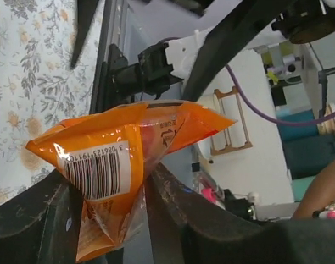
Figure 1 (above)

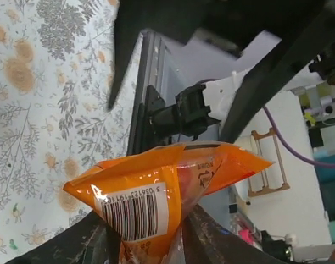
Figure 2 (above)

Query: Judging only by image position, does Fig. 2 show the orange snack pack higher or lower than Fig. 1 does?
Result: lower
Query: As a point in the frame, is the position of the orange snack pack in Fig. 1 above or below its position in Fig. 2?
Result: above
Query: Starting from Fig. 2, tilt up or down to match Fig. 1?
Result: down
